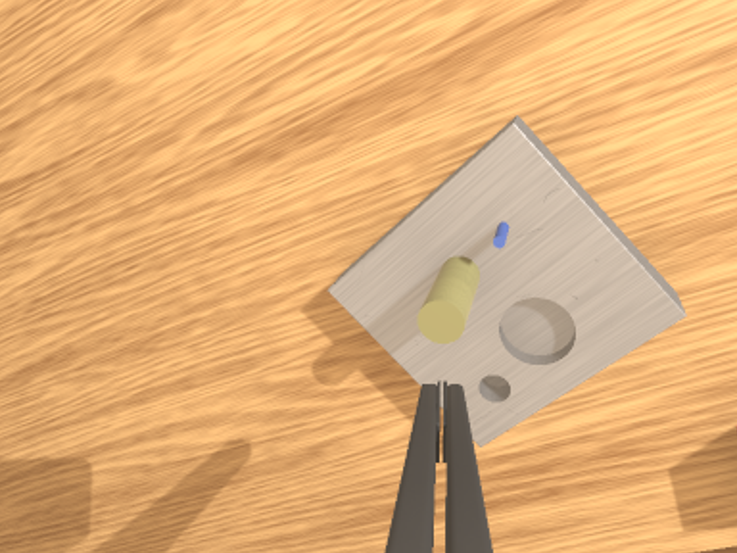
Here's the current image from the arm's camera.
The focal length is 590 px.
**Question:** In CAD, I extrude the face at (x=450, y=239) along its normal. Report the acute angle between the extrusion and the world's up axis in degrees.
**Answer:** 0°

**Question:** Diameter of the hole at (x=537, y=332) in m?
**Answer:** 0.03 m

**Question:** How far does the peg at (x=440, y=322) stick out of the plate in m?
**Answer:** 0.04 m

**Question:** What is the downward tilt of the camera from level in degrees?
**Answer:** 61°

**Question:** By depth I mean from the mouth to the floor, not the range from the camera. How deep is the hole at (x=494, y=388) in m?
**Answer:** 0.01 m

